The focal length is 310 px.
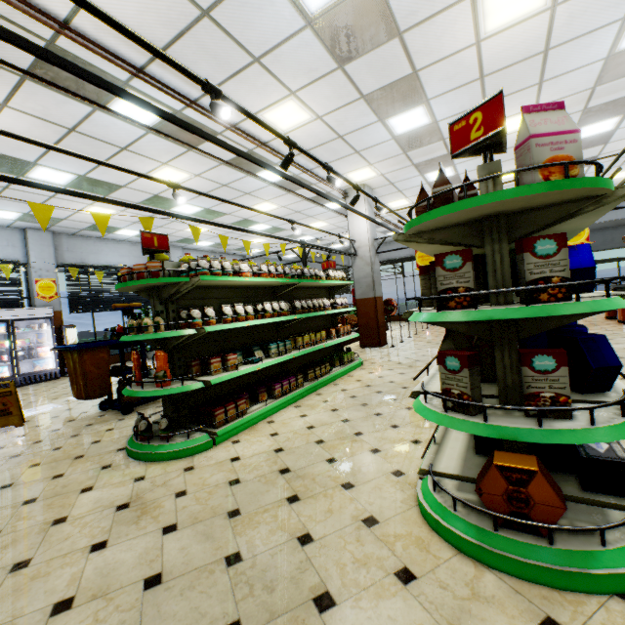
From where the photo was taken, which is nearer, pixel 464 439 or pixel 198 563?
pixel 198 563

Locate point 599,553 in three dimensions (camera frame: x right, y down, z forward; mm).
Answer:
(1366, 1147, 1489)

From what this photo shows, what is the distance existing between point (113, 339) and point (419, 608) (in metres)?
5.61

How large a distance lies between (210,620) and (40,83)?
257 inches

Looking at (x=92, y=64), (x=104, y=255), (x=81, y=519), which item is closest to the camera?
(x=81, y=519)

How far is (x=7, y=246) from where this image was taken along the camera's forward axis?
32.8 ft

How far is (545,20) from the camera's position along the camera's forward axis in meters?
4.25

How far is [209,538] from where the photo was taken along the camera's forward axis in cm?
206

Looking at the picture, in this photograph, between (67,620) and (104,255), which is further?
(104,255)

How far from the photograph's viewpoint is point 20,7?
3.15 m

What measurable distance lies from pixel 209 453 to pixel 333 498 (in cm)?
161

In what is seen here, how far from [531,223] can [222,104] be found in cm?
243

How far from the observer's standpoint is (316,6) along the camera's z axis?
147 inches

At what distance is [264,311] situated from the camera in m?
4.67

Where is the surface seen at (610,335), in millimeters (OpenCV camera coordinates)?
(7339, 565, 7688)

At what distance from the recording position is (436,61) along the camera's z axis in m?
4.79

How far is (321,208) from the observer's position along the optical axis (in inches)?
451

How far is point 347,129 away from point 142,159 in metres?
4.45

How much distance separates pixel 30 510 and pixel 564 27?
8403 mm

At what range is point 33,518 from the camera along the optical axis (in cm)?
250

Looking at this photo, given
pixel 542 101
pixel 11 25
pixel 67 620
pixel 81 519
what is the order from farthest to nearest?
pixel 542 101 → pixel 11 25 → pixel 81 519 → pixel 67 620

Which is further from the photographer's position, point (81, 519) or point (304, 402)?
point (304, 402)

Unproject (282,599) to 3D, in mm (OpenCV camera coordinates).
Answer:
(-150, 1444, 1574)
